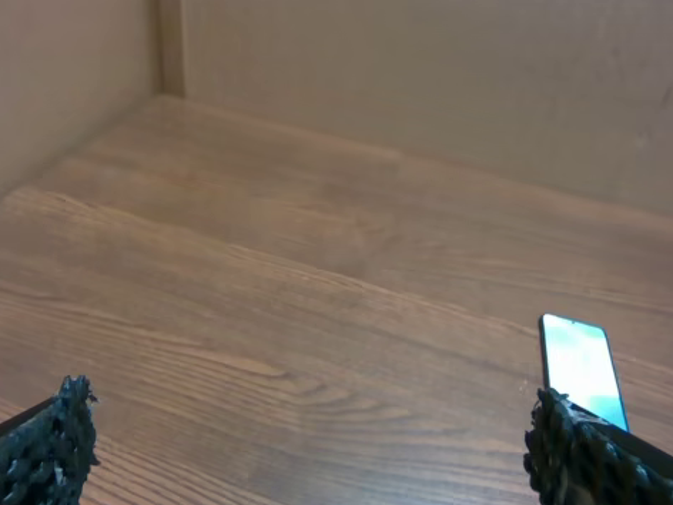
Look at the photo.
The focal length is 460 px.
Q: The surface at <482, 49> to the surface at <516, 217>, how far, in cm? No need to be exact.
A: Roughly 27 cm in a straight line.
Q: If I drew a straight line from the surface at <542, 318> to the surface at <53, 226>, how long would it be, in cm? No need to be exact.
A: Somewhere around 63 cm.
Q: For the log: distance between the surface at <244, 464> and the surface at <389, 22>, in cm? No need to be exact.
A: ~68 cm
Q: distance from camera to the surface at <542, 318>, in cm? No need to be exact.
A: It's 58 cm away.
